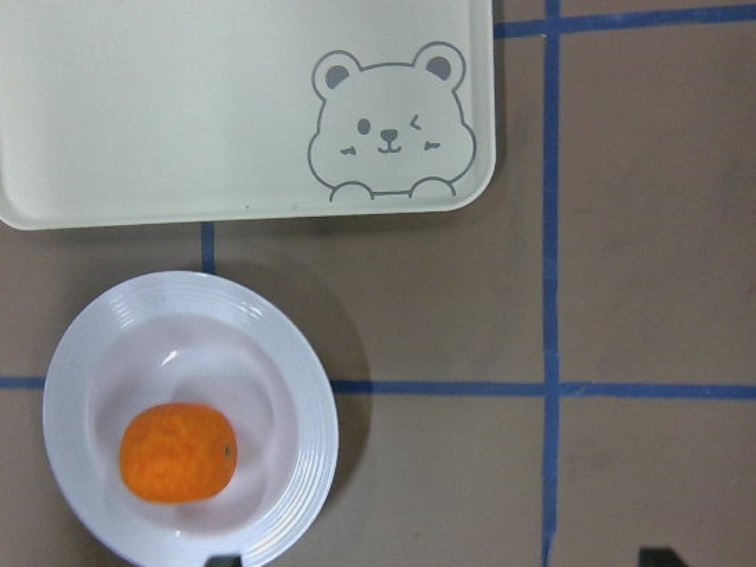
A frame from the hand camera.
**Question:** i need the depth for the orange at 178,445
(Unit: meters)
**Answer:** Maybe 0.420 meters.

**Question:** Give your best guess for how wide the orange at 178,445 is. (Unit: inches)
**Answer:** Around 3.0 inches across.

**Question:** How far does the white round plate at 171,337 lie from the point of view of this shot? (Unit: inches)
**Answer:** The camera is 18.3 inches from the white round plate at 171,337.

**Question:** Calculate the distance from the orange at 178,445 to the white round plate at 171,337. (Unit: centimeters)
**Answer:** That's roughly 8.6 centimeters.

